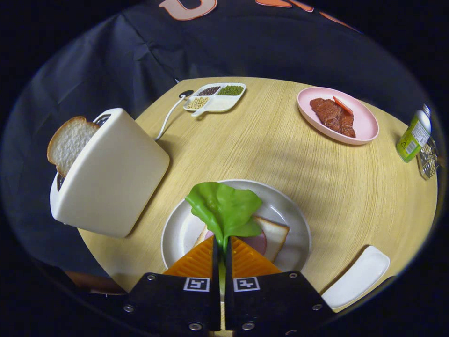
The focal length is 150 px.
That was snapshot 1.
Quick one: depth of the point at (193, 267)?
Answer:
8.3 centimeters.
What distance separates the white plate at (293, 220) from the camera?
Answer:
The white plate at (293, 220) sits about 18.0 centimeters away.
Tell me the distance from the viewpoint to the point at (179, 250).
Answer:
I'd estimate 19.3 centimeters.
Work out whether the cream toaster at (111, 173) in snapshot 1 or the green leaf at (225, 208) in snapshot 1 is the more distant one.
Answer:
the cream toaster
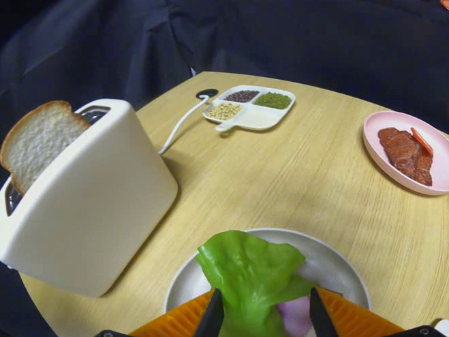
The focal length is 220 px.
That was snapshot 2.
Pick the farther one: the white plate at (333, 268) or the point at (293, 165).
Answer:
I think the point at (293, 165).
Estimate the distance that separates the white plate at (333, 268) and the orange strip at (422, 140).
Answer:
About 29.5 centimeters, straight-line.
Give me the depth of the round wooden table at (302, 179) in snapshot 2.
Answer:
It's about 30.8 centimeters away.
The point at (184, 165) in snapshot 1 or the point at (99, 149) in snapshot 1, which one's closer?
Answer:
The point at (99, 149) in snapshot 1.
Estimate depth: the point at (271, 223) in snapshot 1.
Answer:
It's 18.1 centimeters away.
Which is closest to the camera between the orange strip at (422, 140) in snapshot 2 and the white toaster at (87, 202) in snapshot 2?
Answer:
That's the white toaster.
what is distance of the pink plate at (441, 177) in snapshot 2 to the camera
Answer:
24.6 centimeters or so.
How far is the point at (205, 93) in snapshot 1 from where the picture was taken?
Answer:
It's roughly 43.4 centimeters from the lens.
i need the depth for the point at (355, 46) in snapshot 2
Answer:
Depth: 44.2 centimeters.
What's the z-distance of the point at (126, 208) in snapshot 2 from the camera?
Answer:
23.0 centimeters, roughly.
